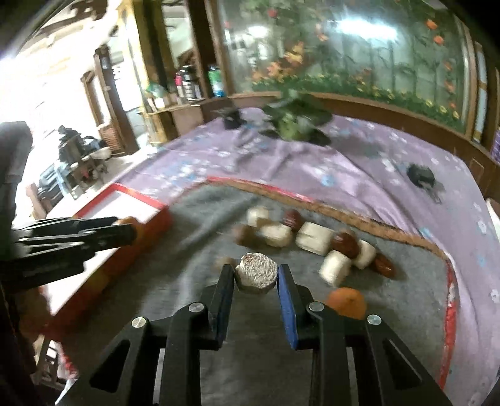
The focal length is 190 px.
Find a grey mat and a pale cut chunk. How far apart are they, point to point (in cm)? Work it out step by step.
Grey mat: pixel (391, 300), depth: about 13.3 cm
Pale cut chunk: pixel (256, 275), depth: about 12.1 cm
Difference across the image: about 13.1 cm
Depth difference = 13.3 - 12.1 = 1.2 cm
Total distance = sqrt(difference across the image^2 + depth difference^2) = sqrt(13.1^2 + 1.2^2) = 13.2 cm
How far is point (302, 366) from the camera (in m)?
0.114
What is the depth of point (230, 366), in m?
0.121
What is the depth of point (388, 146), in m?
0.350
